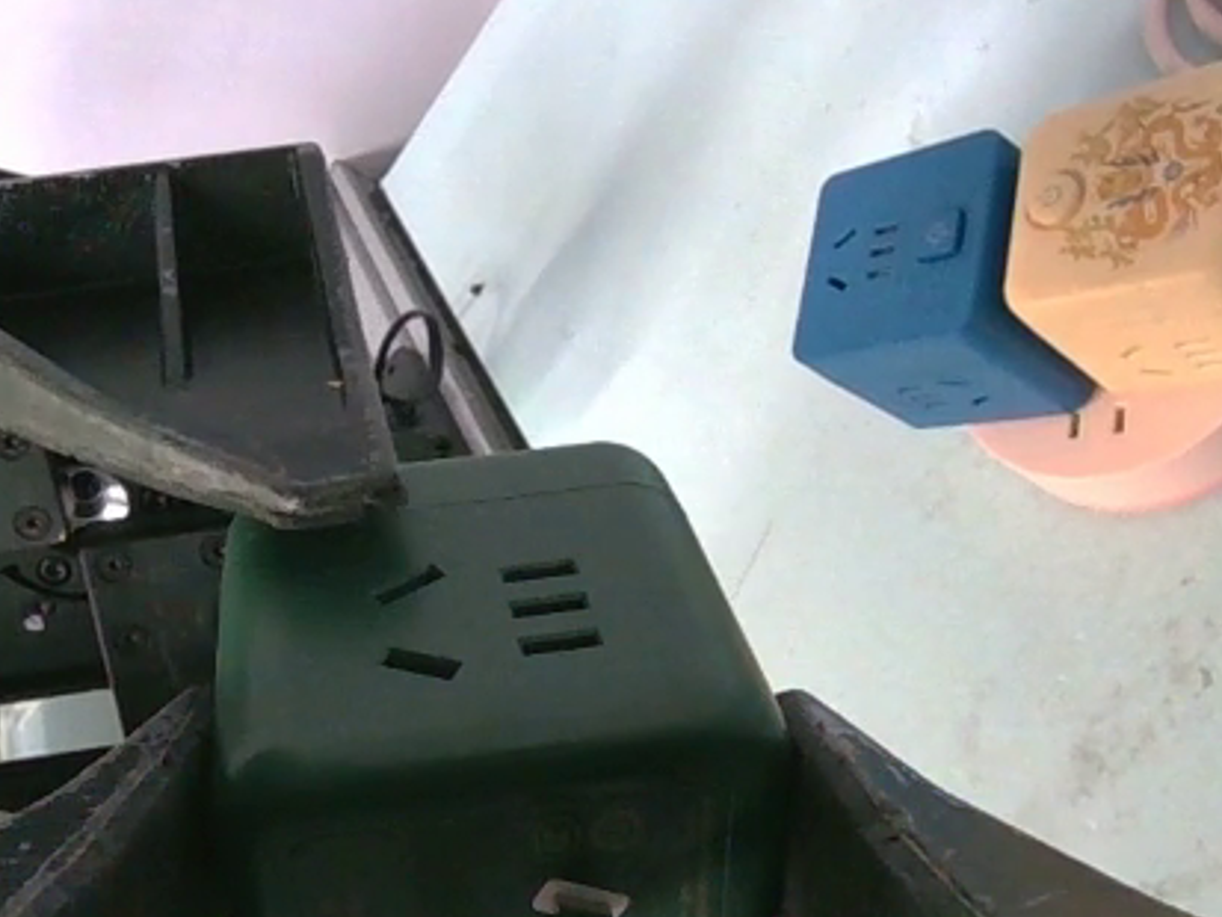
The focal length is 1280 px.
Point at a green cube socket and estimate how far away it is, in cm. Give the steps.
Location: (495, 708)
Opposite edges: (218, 822), (782, 729)
Span in the image = sqrt((782 - 218)^2 + (822 - 729)^2) = 572 px
Actual span ≈ 5.3 cm
Depth = focal length * actual span / span in the image = 1280 * 5.3 / 572 = 11.9 cm
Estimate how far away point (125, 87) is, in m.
0.763
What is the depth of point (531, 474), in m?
0.155
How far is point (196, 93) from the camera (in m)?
0.778
